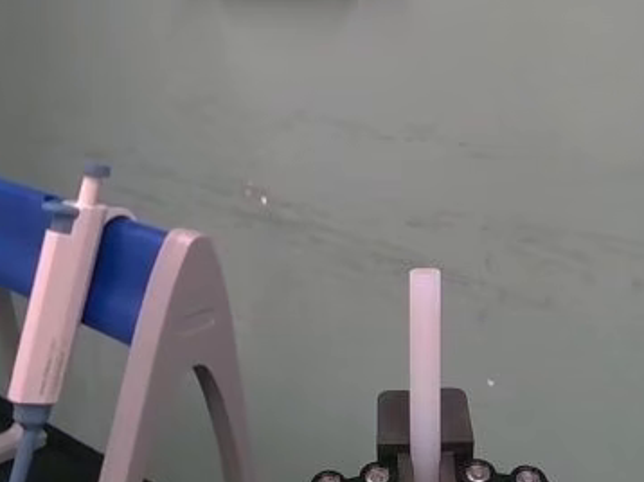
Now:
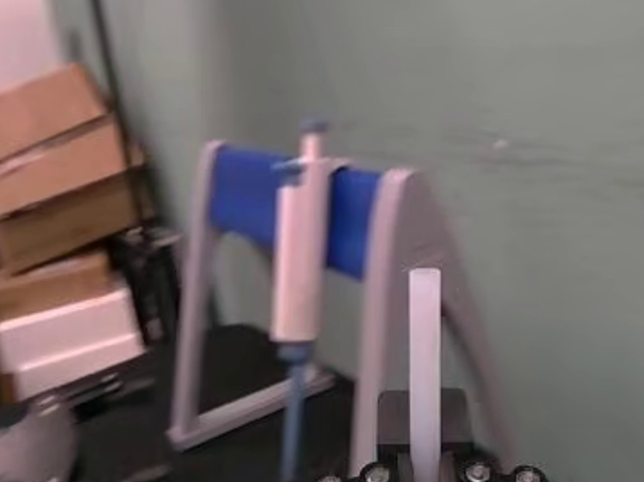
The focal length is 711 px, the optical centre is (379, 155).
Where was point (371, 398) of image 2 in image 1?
[119, 472]
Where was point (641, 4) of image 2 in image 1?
[416, 95]
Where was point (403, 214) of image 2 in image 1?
[185, 278]
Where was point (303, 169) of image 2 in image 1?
[75, 215]
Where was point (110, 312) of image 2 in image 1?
out of view
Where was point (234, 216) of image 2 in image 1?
out of view
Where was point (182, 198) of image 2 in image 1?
out of view
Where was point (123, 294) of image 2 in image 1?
out of view
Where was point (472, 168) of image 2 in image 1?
[229, 220]
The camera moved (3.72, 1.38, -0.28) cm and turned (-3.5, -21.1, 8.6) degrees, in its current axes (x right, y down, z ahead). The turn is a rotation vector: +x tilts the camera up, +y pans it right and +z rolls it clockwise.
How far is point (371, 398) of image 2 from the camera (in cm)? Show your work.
Same point in image 1: (119, 472)
Lens distortion: small
Without the rotation = (119, 472) rotated by (3.5, 21.1, -8.6) degrees = (436, 421)
Disparity in x = 436 - 371 = 65 px
Pixels from centre = 436 - 379 = 57 px
Depth = (focal length * move right - pixels from centre * move ahead) / disparity = (711 * 3.72 - 57 * (-0.28)) / 65 = (2644.92 - (-15.96)) / 65 = 2660.88 / 65 = 40.9 cm
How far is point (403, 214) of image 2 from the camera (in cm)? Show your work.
Same point in image 1: (185, 278)
Lens distortion: small
Without the rotation = (185, 278) rotated by (3.5, 21.1, -8.6) degrees = (468, 238)
Disparity in x = 468 - 403 = 65 px
Pixels from centre = 468 - 379 = 89 px
Depth = (focal length * move right - pixels from centre * move ahead) / disparity = (711 * 3.72 - 89 * (-0.28)) / 65 = (2644.92 - (-24.92)) / 65 = 2669.84 / 65 = 41.1 cm
